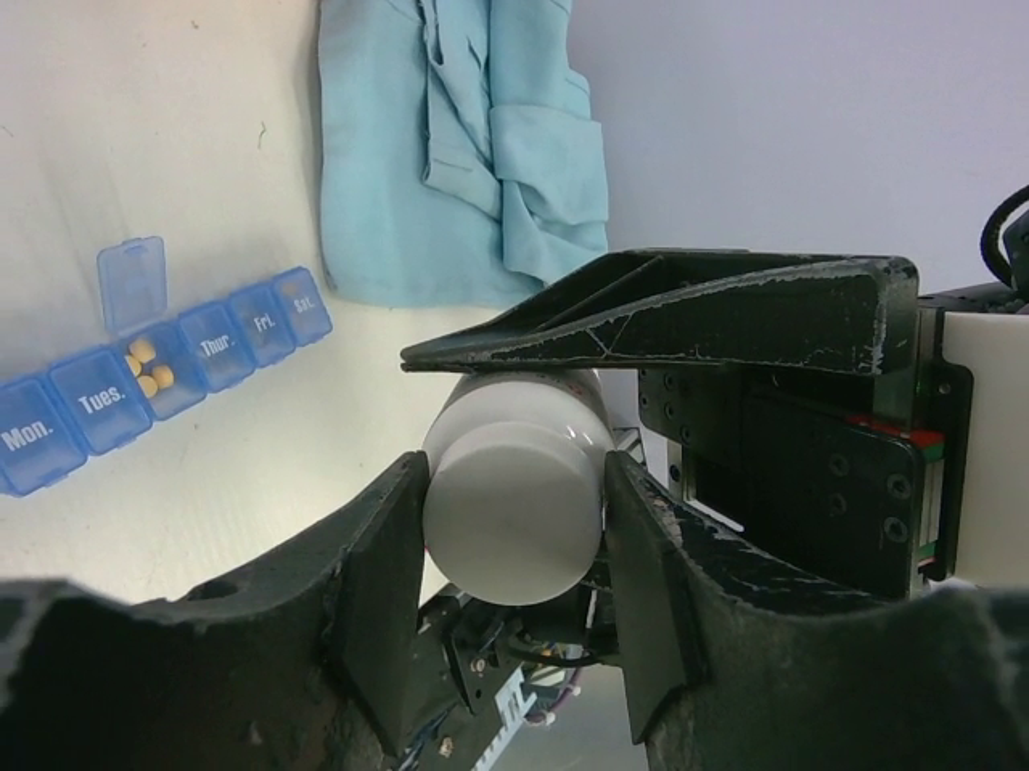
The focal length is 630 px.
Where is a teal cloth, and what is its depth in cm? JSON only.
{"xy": [467, 180], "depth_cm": 48.9}
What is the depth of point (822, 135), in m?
0.580
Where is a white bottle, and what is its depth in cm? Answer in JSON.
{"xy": [516, 445], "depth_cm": 13.0}
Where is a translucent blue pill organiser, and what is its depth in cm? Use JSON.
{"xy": [76, 410], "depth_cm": 23.6}
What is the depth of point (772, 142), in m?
0.601
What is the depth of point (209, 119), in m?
0.324
